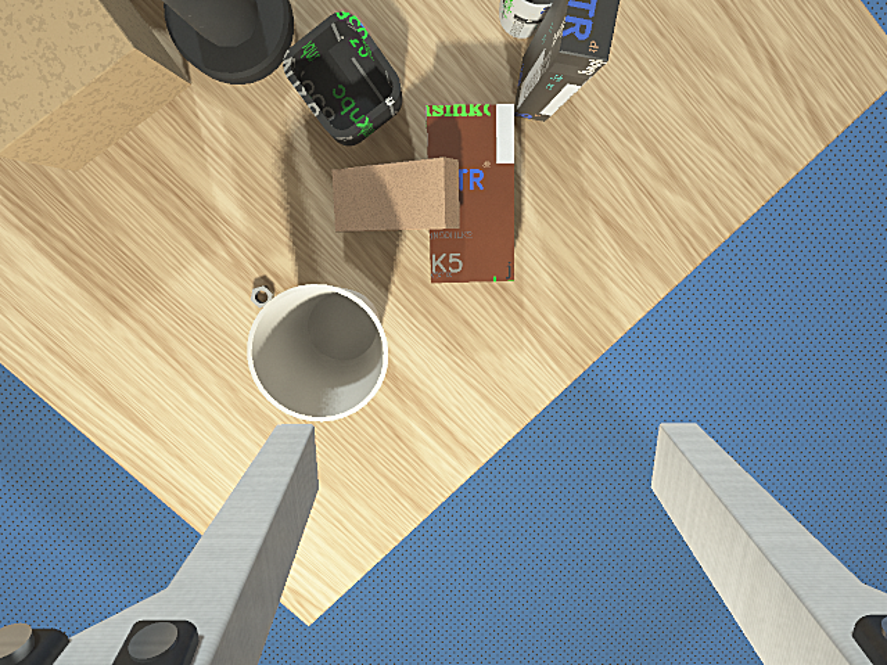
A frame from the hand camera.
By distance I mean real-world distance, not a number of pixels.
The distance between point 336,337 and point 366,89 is 8 inches.
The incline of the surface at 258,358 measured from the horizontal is 81°.
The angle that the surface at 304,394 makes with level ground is 83°.
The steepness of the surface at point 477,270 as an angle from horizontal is 0°.
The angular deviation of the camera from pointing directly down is 10°.
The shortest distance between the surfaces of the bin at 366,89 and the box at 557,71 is 3 inches.
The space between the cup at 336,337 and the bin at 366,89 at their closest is 4 inches.
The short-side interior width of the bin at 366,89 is 2 inches.
